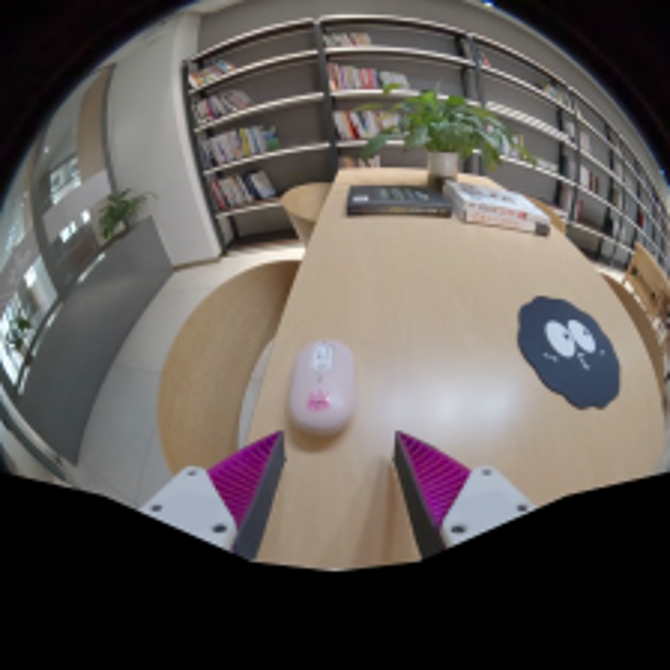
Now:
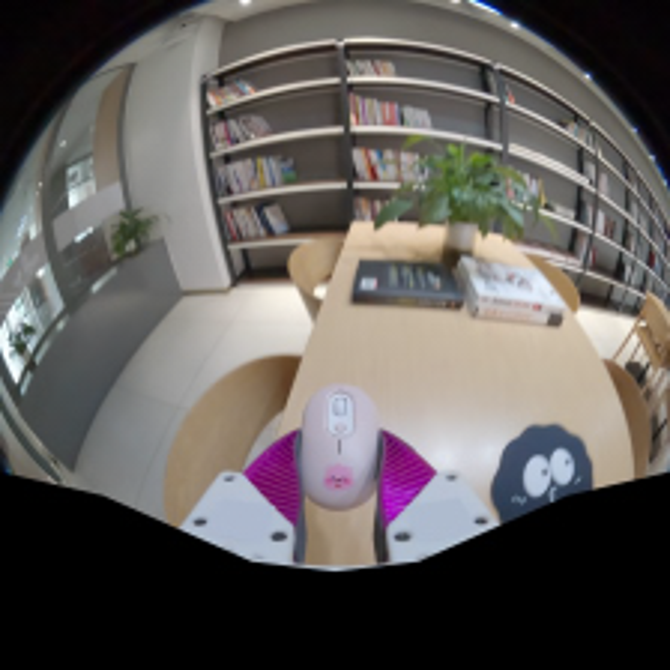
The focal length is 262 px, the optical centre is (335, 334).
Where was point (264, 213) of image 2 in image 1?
[250, 179]
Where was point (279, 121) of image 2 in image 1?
[260, 93]
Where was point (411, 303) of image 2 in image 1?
[403, 211]
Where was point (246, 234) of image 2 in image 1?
[234, 203]
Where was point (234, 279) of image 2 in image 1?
[224, 248]
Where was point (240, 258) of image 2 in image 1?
[229, 227]
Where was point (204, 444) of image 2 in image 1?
[206, 352]
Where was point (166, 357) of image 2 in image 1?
[161, 330]
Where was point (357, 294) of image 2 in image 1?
[351, 207]
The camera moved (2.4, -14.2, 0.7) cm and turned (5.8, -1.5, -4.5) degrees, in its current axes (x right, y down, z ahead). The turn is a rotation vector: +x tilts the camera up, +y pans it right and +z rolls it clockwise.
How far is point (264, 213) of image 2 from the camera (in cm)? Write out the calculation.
In image 1: (250, 179)
Lens distortion: too large to triangulate
Depth ≈ 192.3 cm
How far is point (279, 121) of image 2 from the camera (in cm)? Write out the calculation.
In image 1: (260, 93)
Lens distortion: too large to triangulate
Depth ≈ 152.0 cm
